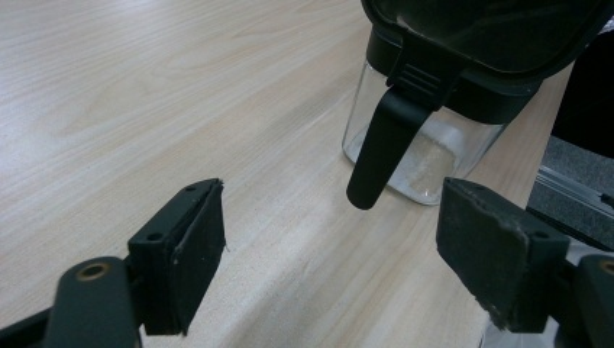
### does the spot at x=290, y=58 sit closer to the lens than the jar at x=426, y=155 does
No

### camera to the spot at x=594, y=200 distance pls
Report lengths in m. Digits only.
1.12

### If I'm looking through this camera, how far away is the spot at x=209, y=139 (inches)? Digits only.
8

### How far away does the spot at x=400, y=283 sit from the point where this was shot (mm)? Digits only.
154

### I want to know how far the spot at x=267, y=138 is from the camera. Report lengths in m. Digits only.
0.21

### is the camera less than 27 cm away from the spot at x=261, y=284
Yes

